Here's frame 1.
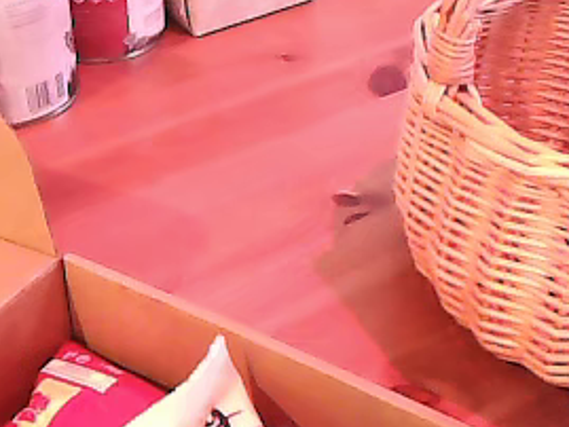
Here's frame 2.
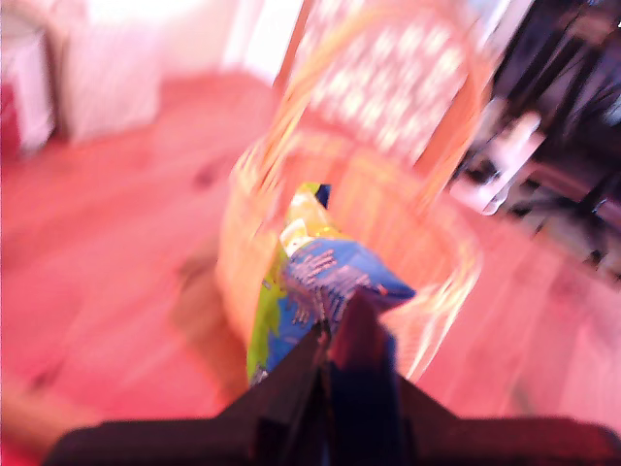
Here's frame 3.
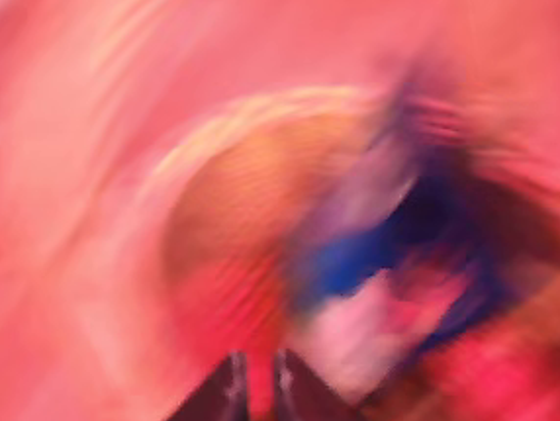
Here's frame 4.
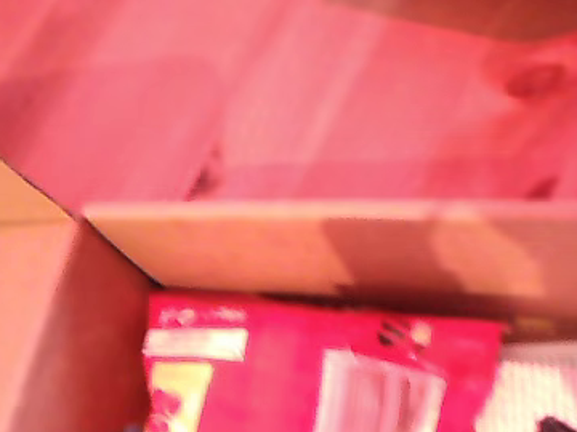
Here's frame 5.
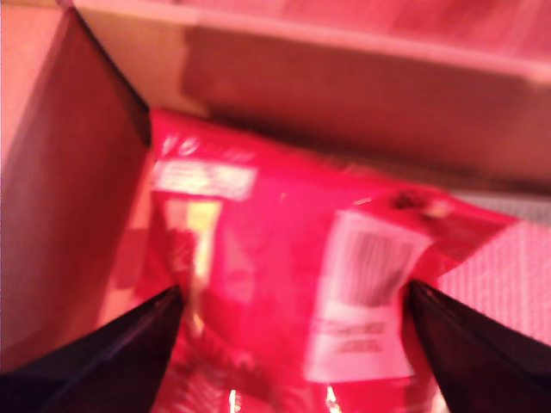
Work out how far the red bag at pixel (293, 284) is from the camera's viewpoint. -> 0.105m.
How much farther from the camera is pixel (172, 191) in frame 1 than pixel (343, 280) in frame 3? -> 0.209m.
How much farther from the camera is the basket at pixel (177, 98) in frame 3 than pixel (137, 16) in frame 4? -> 0.186m.
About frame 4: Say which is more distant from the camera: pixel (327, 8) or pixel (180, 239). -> Pixel (327, 8).
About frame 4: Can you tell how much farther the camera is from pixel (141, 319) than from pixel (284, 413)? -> 0.049m.
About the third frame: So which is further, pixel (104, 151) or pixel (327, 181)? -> Pixel (104, 151).
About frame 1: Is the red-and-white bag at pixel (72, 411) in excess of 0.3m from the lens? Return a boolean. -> True
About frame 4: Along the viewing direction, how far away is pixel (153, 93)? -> 0.342m.
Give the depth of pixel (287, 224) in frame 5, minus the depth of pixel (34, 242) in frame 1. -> -0.292m.
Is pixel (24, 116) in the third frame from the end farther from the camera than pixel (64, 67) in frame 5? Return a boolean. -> True
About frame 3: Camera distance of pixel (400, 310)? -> 0.335m.
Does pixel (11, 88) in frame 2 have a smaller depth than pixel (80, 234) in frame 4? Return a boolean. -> False
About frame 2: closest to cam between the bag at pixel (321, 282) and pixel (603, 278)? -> The bag at pixel (321, 282).
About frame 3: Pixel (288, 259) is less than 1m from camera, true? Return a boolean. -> True
